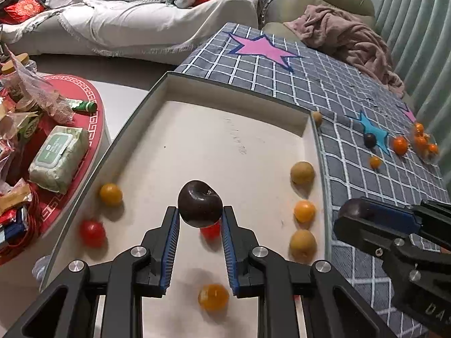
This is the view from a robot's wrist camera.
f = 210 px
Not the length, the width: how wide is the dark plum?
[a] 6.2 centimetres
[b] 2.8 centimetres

[b] 2.8 centimetres

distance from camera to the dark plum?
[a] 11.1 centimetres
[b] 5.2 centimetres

[a] 11.1 centimetres

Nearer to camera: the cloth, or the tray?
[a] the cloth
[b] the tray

[b] the tray

